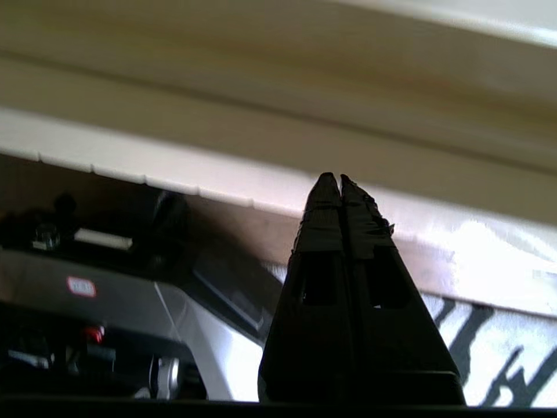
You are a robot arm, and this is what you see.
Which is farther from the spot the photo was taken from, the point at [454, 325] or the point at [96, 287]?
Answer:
the point at [454, 325]
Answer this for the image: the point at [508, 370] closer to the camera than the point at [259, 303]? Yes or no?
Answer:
no
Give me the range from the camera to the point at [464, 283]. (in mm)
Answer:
656 millimeters
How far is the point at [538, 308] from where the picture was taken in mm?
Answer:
654 millimeters
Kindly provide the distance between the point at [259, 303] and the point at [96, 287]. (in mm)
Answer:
204 millimeters
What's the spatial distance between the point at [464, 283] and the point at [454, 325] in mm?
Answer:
98 millimeters
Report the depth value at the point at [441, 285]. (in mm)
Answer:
666 millimeters
